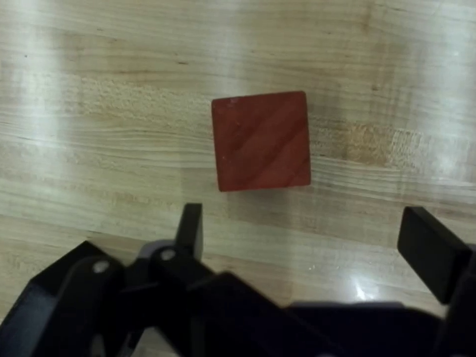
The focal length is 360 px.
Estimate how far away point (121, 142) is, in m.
0.244
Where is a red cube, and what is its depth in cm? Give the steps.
Location: (262, 141)
Opposite edges: (214, 145), (309, 137)
Size in pixels = sqrt((309 - 214)^2 + (145 - 137)^2) = 95 px
Actual size: about 4.8 cm
Distance from the camera = focal length * actual size / size in pixels = 360 * 4.8 / 95 = 18.2 cm
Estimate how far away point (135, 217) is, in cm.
25.1
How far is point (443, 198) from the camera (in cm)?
23.8
